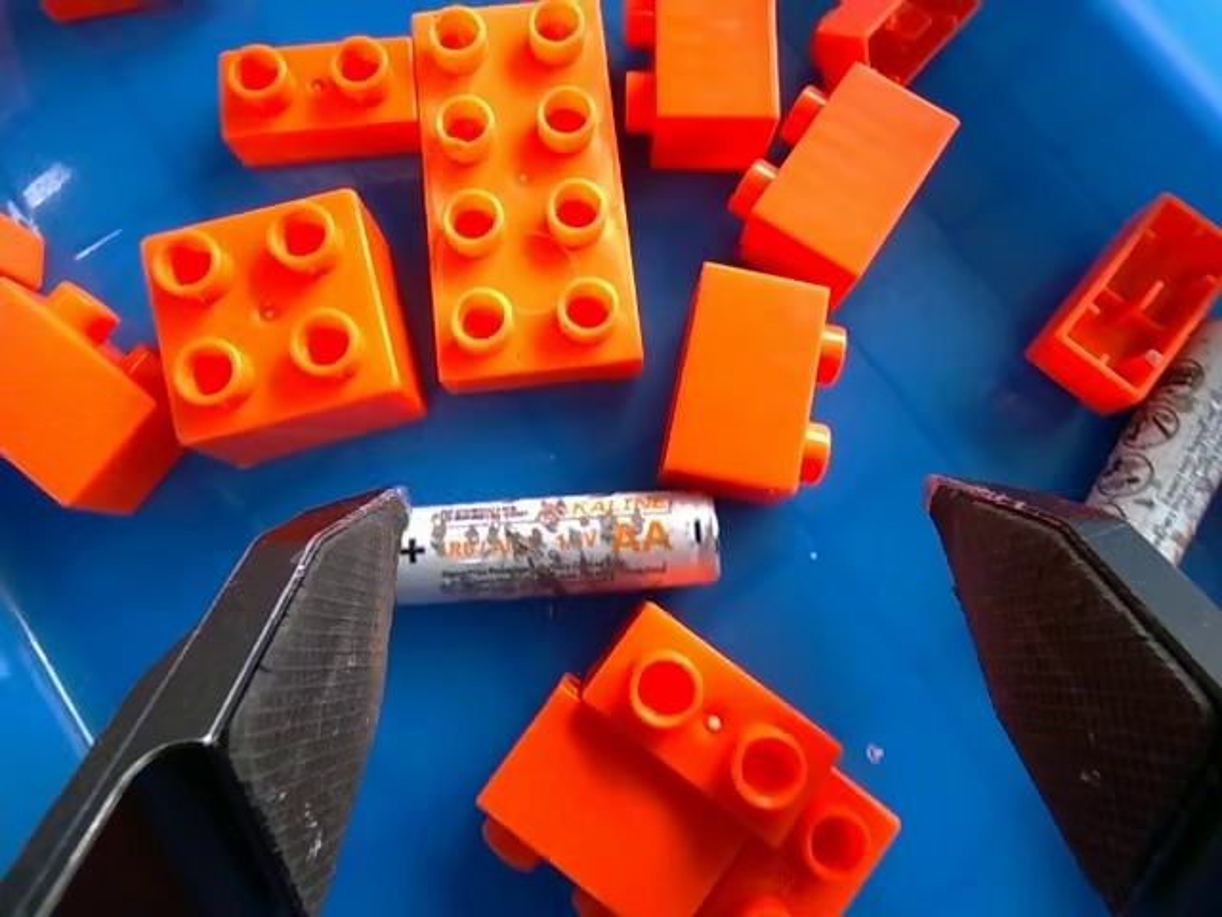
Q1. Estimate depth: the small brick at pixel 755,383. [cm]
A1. around 10.9 centimeters

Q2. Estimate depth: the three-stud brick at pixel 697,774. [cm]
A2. around 9.5 centimeters

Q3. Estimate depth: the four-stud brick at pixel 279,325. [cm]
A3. around 10.6 centimeters

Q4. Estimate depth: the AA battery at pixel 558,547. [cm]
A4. around 10.8 centimeters

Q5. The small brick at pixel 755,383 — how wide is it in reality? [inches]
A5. around 0.8 inches

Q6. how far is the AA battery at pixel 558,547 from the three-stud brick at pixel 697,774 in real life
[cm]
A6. around 3.5 centimeters

